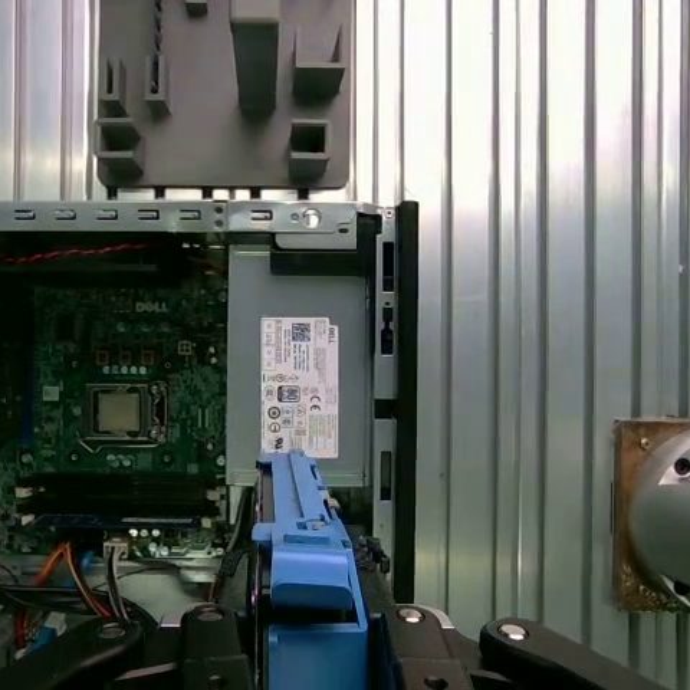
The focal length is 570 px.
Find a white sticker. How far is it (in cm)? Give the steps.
Position in the image: (298, 345)
Edges: (262, 388), (338, 388)
Span in the image = 338 - 262 = 76 px
True span ~ 4.2 cm
Distance from the camera = focal length * true span / span in the image = 570 * 4.2 / 76 = 31.5 cm
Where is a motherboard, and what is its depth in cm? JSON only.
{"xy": [78, 406], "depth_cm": 45.4}
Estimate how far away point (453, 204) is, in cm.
47.0
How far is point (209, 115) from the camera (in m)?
0.47
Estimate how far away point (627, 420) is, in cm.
46.1
